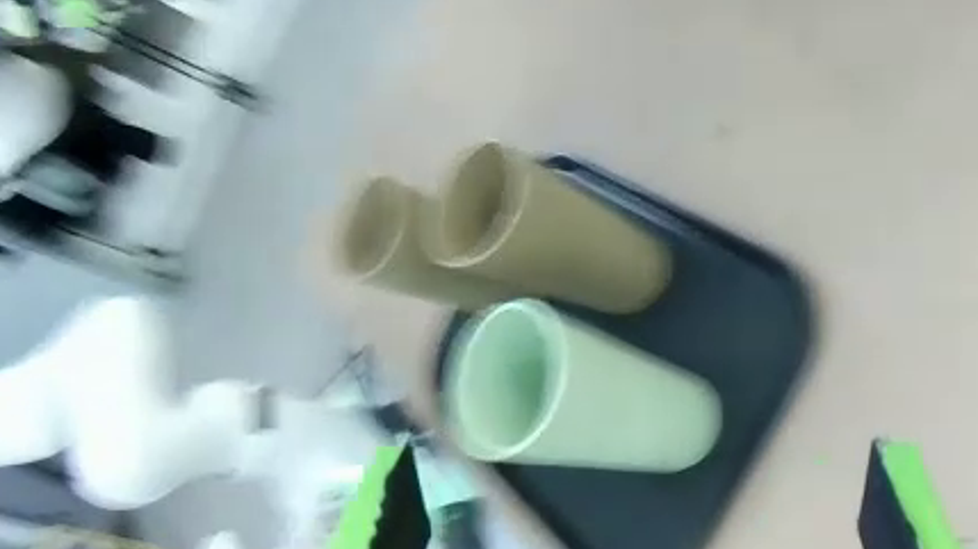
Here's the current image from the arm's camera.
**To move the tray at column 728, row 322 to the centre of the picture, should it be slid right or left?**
left

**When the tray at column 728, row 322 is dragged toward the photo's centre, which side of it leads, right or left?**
left

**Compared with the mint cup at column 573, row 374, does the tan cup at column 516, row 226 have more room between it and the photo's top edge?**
no

